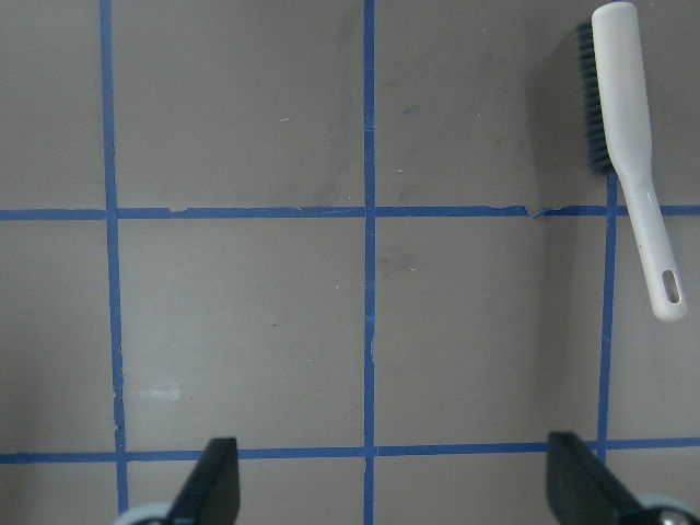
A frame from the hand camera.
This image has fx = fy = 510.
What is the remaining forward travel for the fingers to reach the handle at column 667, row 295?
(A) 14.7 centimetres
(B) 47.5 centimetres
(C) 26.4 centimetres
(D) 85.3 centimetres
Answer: C
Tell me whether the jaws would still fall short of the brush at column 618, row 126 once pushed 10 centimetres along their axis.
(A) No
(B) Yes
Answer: B
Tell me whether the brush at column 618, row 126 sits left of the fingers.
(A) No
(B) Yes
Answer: A
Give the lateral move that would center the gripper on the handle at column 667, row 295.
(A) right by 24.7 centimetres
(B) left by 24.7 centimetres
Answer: A
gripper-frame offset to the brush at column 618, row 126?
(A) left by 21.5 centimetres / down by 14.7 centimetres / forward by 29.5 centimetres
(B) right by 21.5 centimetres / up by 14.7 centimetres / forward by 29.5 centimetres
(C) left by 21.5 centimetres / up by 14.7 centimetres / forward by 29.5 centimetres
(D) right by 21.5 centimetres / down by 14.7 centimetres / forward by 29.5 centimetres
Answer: B
